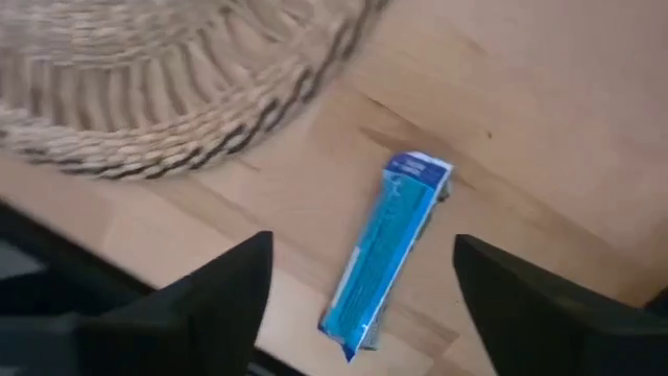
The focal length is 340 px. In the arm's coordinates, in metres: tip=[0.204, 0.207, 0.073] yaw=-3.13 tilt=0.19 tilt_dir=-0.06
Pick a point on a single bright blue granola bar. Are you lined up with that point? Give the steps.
Single bright blue granola bar: pixel (386, 251)
Going straight down, the gripper lands at: (380, 175)
Offset right in the picture ≈ 0.007 m
Offset up in the picture ≈ -0.034 m
Picture right, in the arm's axes = (cos(yaw), sin(yaw)) = (cos(-3.13), sin(-3.13)) = (-1.000, -0.012)
Picture up, in the arm's axes = (-sin(yaw), cos(yaw)) = (0.012, -1.000)
Move = offset right × picture right + offset up × picture up = 0.007 × (-1.000, -0.012) + (-0.034) × (0.012, -1.000) = (-0.007, 0.034) m
Goal = tip + move = (0.204, 0.207) + (-0.007, 0.034) = (0.197, 0.241) m
Length of the move = √((-0.007)² + 0.034²) = 0.035 m
Lined up (within 0.02 m)? 0.035 ≥ 0.02, so no
